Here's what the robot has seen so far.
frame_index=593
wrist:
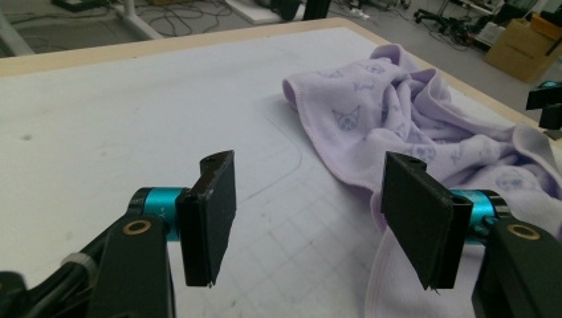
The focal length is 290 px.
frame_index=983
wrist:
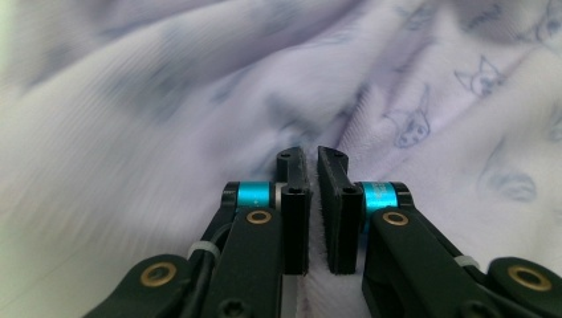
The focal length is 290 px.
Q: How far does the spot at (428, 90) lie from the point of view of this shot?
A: About 5.6 in from the camera.
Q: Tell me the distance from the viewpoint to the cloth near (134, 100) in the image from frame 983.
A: Depth: 4.8 in.
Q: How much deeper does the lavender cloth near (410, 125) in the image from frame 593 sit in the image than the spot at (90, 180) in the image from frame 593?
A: About 3.7 in further away.
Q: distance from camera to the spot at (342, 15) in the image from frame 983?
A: Depth: 6.6 in.
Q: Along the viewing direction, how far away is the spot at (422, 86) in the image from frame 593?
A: Approximately 13.1 in.
